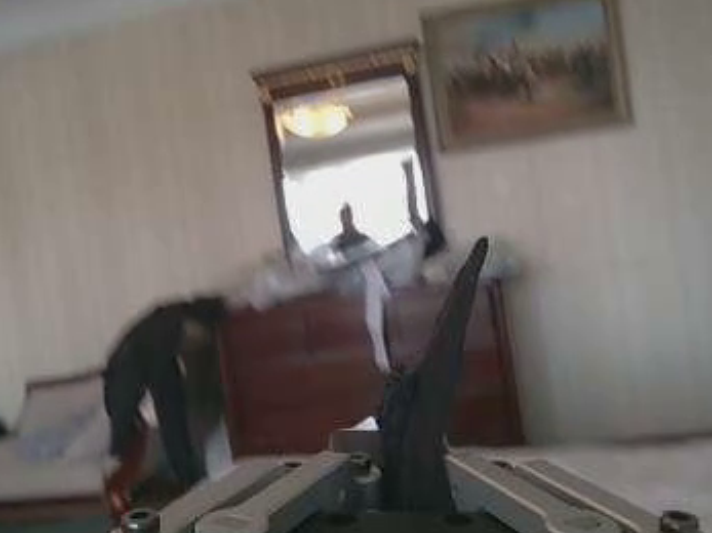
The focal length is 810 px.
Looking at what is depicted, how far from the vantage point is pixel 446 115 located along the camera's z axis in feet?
11.496

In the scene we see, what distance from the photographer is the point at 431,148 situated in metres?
3.513

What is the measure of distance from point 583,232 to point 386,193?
2.802 ft

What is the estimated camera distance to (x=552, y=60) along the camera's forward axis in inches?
133.59

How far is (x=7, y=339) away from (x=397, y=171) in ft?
7.091

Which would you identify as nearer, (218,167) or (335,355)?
(335,355)

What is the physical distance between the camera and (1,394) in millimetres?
4057

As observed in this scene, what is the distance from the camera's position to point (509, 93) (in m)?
3.439

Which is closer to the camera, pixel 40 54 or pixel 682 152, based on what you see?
pixel 682 152

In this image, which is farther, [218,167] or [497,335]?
[218,167]

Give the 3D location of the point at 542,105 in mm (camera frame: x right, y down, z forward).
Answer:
(790, -684, 3414)

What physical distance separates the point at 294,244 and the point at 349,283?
0.562 metres

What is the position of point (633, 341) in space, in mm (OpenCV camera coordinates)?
(1158, 313, 3383)

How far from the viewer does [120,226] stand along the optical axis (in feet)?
12.690

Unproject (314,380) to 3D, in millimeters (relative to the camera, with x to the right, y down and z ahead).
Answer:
(-163, 450, 3185)

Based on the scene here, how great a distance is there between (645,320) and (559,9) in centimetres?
135.8

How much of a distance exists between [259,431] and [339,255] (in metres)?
0.830

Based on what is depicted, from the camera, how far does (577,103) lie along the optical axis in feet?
11.094

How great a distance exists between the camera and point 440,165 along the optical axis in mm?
3524

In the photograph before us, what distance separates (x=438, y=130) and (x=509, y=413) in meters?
1.265

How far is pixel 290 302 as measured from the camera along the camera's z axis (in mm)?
3204
